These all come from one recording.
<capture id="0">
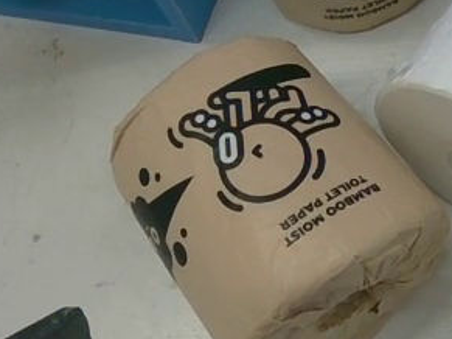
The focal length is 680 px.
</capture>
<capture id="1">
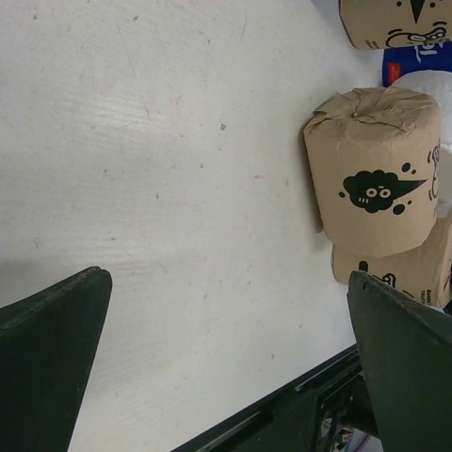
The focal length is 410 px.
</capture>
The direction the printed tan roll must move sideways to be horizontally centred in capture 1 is left.
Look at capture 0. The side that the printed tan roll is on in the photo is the right.
